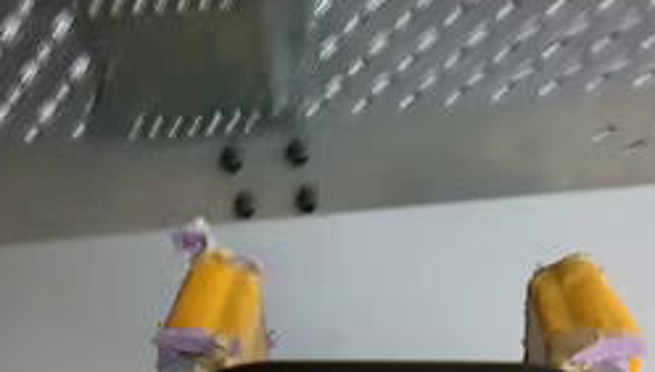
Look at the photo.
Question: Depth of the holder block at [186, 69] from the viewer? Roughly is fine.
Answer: Around 32 centimeters.

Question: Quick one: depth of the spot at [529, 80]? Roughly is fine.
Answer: Around 33 centimeters.

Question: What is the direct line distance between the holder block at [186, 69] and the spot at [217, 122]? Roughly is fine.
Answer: It comes to 3 centimeters.

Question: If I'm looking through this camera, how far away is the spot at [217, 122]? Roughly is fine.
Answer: It's roughly 34 centimeters from the lens.

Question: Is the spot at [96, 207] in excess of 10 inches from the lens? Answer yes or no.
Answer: Yes.

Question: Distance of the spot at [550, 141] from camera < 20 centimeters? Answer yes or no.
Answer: No.

